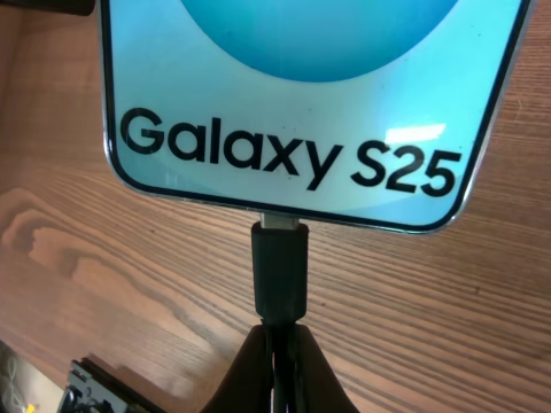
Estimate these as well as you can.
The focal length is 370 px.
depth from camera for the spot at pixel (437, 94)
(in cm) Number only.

6.1

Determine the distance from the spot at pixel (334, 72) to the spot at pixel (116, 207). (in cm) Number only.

48.2

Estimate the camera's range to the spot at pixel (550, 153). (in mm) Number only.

259

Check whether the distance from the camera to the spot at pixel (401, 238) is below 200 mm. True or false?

false

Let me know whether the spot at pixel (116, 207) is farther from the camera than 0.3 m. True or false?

true

